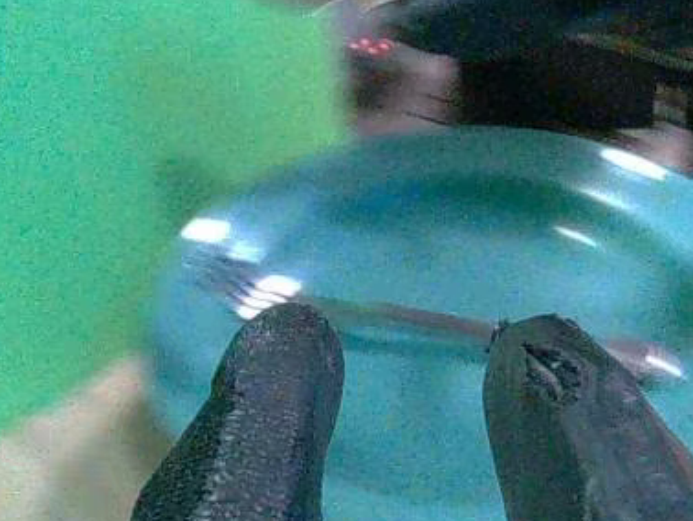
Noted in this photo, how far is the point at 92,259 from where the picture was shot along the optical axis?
1.236 ft

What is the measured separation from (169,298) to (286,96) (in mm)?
179

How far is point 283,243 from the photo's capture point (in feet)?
1.109

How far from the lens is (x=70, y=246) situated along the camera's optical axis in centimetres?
36.6

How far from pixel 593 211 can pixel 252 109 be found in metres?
0.199

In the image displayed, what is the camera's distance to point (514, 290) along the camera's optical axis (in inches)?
12.04

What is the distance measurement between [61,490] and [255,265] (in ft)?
0.432

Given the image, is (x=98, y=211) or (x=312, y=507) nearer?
(x=312, y=507)

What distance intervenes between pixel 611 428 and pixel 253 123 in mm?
377

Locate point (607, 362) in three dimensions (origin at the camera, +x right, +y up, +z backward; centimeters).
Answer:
(2.8, -1.1, -8.0)

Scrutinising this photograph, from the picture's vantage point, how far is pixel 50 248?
359 millimetres

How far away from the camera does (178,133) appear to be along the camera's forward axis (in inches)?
15.43

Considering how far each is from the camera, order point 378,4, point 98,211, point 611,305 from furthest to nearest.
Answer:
point 98,211
point 611,305
point 378,4

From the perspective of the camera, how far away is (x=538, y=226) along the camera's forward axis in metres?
0.329

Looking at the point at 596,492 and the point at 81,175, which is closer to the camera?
the point at 596,492

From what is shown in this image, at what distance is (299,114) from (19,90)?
168 millimetres

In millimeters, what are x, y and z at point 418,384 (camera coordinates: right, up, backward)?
(27, -46, -276)

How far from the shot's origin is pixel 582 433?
0.070 meters

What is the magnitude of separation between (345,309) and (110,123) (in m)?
0.153

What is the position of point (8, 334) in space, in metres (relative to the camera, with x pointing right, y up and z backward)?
(-0.161, -0.035, -0.356)

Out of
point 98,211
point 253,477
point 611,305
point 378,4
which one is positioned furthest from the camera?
point 98,211

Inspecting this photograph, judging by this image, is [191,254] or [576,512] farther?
[191,254]

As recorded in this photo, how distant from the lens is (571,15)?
0.686 feet
